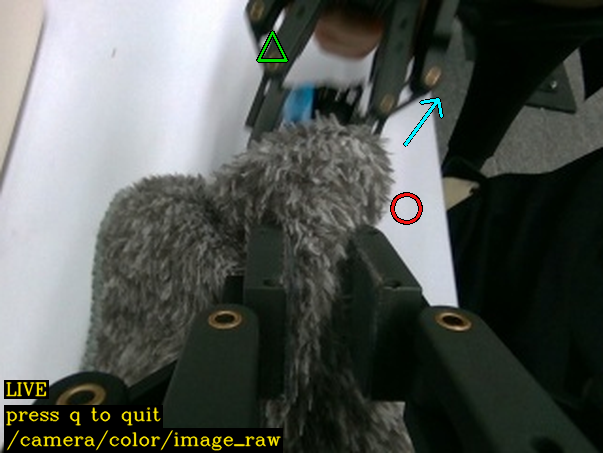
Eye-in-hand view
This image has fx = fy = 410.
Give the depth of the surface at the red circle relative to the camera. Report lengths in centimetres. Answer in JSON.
{"answer_cm": 28.7}
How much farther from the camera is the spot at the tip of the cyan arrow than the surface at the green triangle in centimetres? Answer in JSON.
{"answer_cm": 106.9}
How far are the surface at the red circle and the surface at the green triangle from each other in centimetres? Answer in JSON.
{"answer_cm": 15.5}
